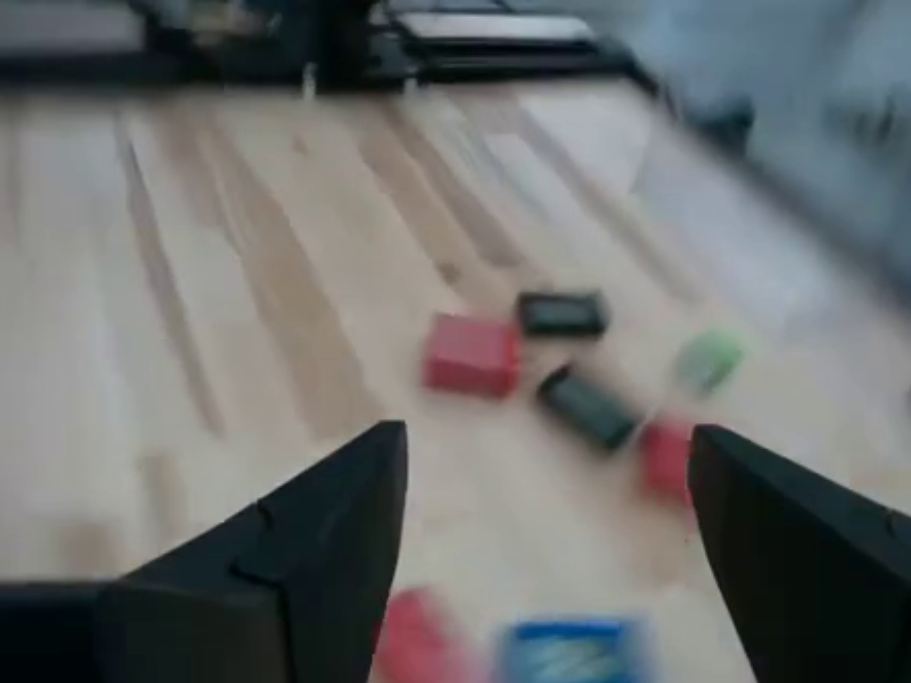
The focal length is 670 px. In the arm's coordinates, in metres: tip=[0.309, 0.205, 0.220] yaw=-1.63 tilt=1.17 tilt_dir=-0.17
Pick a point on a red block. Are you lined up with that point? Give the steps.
Red block: at (471, 350)
Going straight down, the gripper lands: below the picture
Error right in the picture ≈ 0.033 m
Error up in the picture ≈ 0.227 m
Picture right, in the arm's axes = (cos(yaw), sin(yaw)) = (cos(-1.63), sin(-1.63)) = (-0.059, -0.998)
Picture up, in the arm's axes = (-sin(yaw), cos(yaw)) = (0.998, -0.059)
Move = error right × picture right + error up × picture up = 0.033 × (-0.059, -0.998) + 0.227 × (0.998, -0.059) = (0.225, -0.046) m
Target = tip + move = (0.309, 0.205) + (0.225, -0.046) = (0.534, 0.159) m
Distance to move = √(0.225² + (-0.046)²) = 0.230 m
Lined up (within 0.02 m)? 0.230 ≥ 0.02, so no
